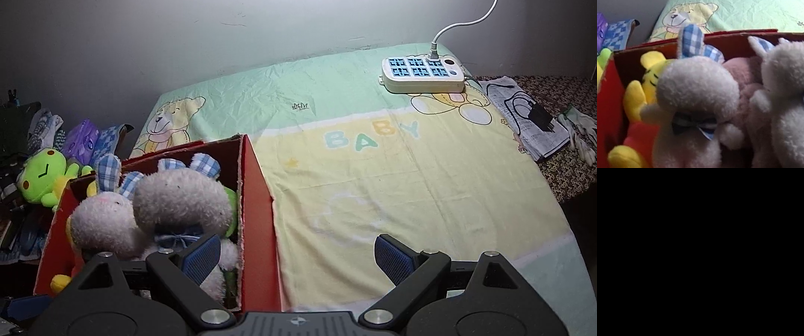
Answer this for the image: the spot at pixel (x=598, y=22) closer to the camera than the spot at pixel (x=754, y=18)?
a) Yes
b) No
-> b
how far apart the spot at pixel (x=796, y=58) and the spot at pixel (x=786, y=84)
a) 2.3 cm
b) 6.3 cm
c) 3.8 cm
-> a
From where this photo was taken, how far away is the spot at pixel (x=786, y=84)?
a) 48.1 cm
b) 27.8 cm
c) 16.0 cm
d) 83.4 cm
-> c
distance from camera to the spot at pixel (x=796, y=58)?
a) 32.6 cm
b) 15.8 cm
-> b
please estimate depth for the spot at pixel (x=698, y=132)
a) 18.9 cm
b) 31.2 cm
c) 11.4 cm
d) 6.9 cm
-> a
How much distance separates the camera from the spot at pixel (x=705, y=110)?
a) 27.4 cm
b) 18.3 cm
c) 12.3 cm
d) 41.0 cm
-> b
